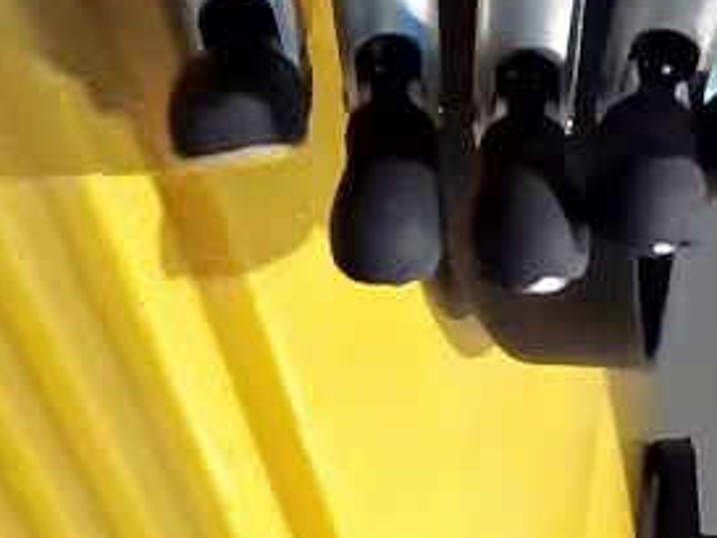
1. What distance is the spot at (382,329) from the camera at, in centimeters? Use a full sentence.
The range from the camera to the spot at (382,329) is 15.2 centimeters.
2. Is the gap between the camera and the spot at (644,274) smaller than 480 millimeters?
Yep.
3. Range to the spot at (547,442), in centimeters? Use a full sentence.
Looking through the camera, the spot at (547,442) is about 25.9 centimeters away.
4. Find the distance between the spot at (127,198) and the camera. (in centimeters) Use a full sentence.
The camera is separated from the spot at (127,198) by 10.7 centimeters.
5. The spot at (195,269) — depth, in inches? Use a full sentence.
In camera coordinates, the spot at (195,269) has a depth of 4.5 inches.
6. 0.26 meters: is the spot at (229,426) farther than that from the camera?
Nope.
